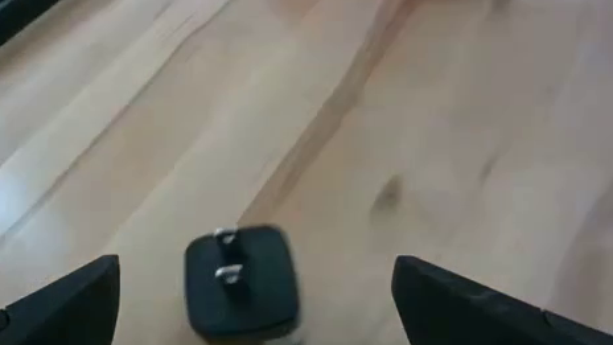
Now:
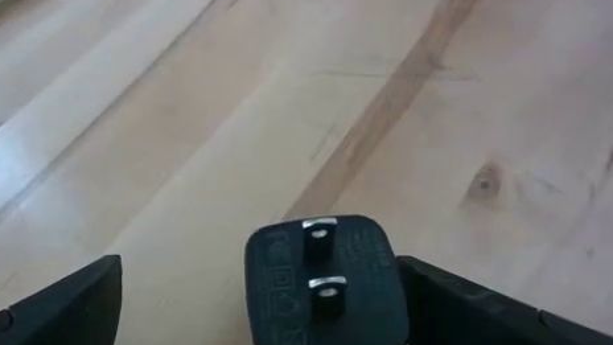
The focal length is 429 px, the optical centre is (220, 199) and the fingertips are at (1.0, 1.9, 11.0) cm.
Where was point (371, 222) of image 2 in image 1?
[273, 229]
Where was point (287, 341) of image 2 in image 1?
[213, 319]
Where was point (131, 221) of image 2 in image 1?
[110, 240]
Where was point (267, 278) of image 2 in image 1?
[200, 274]
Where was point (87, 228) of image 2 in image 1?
[73, 248]
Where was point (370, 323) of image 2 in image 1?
[272, 299]
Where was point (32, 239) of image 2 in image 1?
[26, 261]
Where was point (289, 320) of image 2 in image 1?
[215, 303]
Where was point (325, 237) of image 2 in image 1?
[234, 241]
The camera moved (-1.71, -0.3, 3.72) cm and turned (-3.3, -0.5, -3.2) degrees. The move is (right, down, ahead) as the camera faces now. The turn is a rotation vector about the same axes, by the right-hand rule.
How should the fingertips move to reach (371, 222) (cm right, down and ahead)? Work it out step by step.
Match in image 1: (273, 229)
Lens distortion: small
With the camera's turn undone = (273, 229) rotated by (3.3, 0.5, 3.2) degrees = (276, 207)
Shift in x = 276 - 371 = -95 px
Pixels from centre = 276 - 220 = 56 px
Depth = (focal length * move right - pixels from centre * move ahead) / shift = (429 * (-1.71) - 56 * 3.72) / (-95) = (-733.59 - 208.32) / (-95) = -941.91 / (-95) = 9.9 cm
Right of the camera = (x - centre x) * depth / focal length = (371 - 220) * 9.9 / 429 = 3.5 cm
Down from the camera = (y - centre y) * depth / focal length = (222 - 199) * 9.9 / 429 = 0.5 cm
From the fingertips = (right, down, depth) - fingertips = (3.5, 0.5, 9.9) - (1.0, 1.9, 11.0) = (2.5, -1.4, -1.1) cm
Between the fingers? maybe
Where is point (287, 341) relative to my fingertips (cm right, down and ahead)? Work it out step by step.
Match in image 1: (213, 319)
Lens distortion: small
With the camera's turn undone = (213, 319) rotated by (3.3, 0.5, 3.2) degrees = (211, 292)
Shift in x = 211 - 287 = -76 px
Pixels from centre = 211 - 220 = -9 px
Depth = (focal length * move right - pixels from centre * move ahead) / shift = (429 * (-1.71) - (-9) * 3.72) / (-76) = (-733.59 - (-33.48)) / (-76) = -700.11 / (-76) = 9.2 cm
Right of the camera = (x - centre x) * depth / focal length = (287 - 220) * 9.2 / 429 = 1.4 cm
Down from the camera = (y - centre y) * depth / focal length = (341 - 199) * 9.2 / 429 = 3.0 cm
From the fingertips = (right, down, depth) - fingertips = (1.4, 3.0, 9.2) - (1.0, 1.9, 11.0) = (0.4, 1.1, -1.8) cm
Between the fingers? yes
